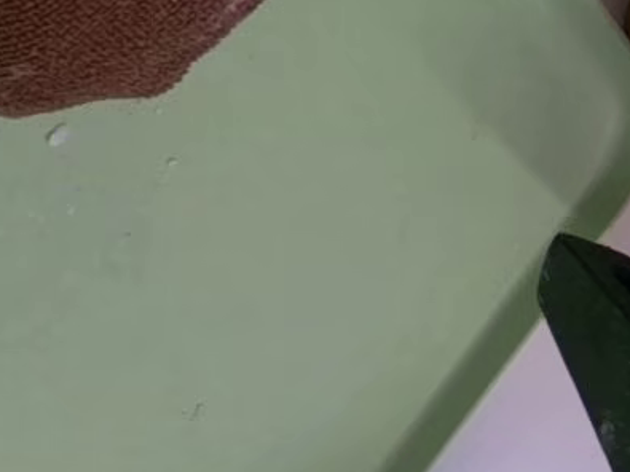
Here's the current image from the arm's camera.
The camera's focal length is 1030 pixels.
the spot at pixel (150, 64) compared to the spot at pixel (311, 351), nearer ... The spot at pixel (150, 64).
est. distance the spot at pixel (150, 64) to the spot at pixel (61, 117) ... 2.0 in.
depth reading for the spot at pixel (61, 117) ... 8.4 in.
the spot at pixel (39, 180) vs the spot at pixel (437, 29) nearer ... The spot at pixel (39, 180).
